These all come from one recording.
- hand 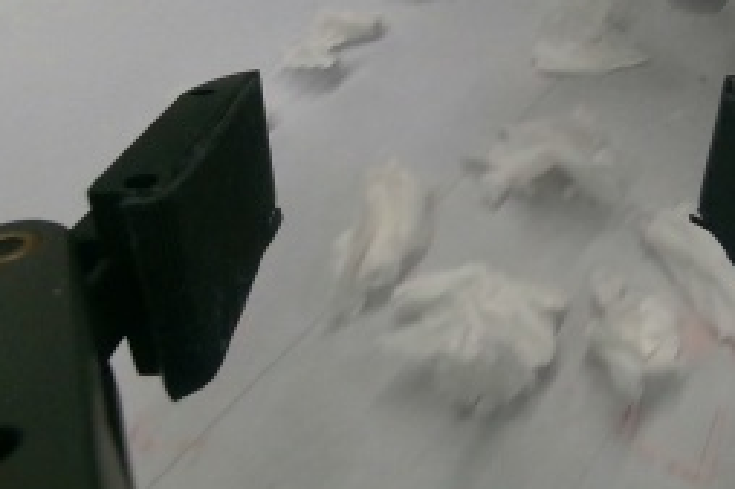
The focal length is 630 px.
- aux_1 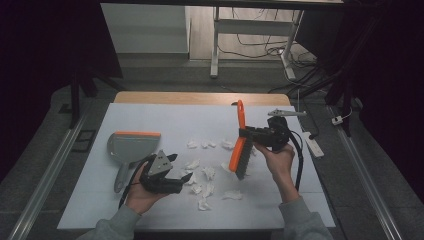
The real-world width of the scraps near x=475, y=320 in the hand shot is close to 2.1 inches.
